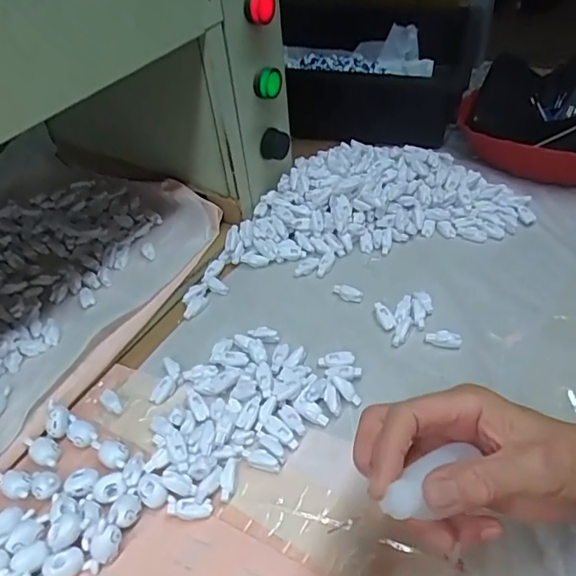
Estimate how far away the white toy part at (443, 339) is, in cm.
42.2
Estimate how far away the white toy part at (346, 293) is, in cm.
47.1
